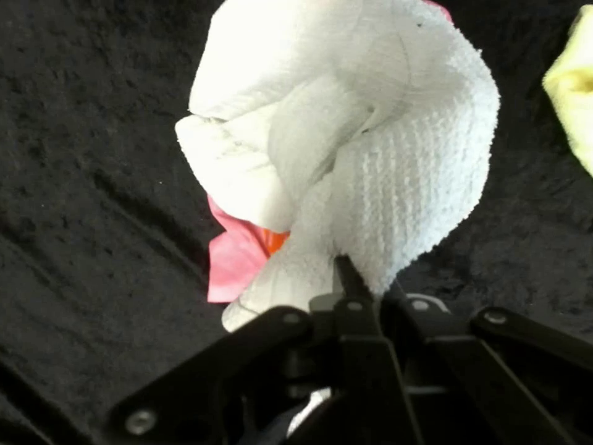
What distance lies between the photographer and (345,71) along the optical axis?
0.684 ft

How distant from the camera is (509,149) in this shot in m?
0.350

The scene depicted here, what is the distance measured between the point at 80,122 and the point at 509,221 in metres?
0.339

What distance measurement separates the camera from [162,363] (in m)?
0.391

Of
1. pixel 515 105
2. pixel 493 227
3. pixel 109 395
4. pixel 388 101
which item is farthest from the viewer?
pixel 109 395

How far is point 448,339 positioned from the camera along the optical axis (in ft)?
0.345

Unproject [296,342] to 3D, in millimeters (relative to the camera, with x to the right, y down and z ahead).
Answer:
(0, 31, 116)

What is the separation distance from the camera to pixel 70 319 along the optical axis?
375mm

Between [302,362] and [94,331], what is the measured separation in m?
0.316

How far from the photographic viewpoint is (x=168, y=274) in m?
0.367

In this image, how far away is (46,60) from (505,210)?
0.362 metres

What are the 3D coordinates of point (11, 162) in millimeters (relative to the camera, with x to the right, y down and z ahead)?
(-217, -46, 336)

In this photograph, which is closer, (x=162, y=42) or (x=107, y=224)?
(x=162, y=42)

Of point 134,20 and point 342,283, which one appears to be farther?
point 134,20

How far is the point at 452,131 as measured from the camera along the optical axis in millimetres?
173

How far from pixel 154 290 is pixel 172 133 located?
13.0 cm

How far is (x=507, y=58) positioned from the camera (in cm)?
33.1

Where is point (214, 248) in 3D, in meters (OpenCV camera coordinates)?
(-0.064, 0.020, 0.350)

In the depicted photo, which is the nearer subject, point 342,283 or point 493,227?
point 342,283

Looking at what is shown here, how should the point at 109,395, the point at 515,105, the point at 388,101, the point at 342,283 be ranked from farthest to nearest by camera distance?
the point at 109,395 > the point at 515,105 > the point at 388,101 > the point at 342,283

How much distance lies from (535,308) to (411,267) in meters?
0.114

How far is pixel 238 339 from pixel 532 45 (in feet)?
1.059

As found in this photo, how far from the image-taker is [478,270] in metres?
0.377
